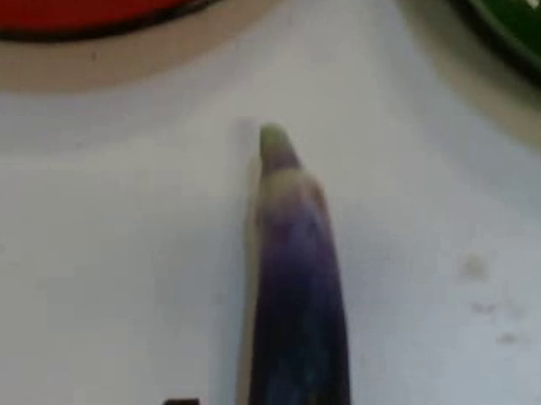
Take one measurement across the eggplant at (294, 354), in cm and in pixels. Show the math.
Actual size ~ 3.2 cm
Edge pixels: (247, 354), (348, 354)
Size in the image = 348 - 247 = 101 px
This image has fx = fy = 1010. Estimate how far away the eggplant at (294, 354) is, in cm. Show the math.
Distance from the camera = focal length * actual size / size in the image = 1010 * 3.2 / 101 = 32.0 cm
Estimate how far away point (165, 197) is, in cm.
37.0
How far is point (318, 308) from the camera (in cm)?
32.1
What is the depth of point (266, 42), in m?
0.382
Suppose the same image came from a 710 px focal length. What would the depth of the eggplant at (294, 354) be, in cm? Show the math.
Distance from the camera = focal length * actual size / size in the image = 710 * 3.2 / 101 = 22.5 cm
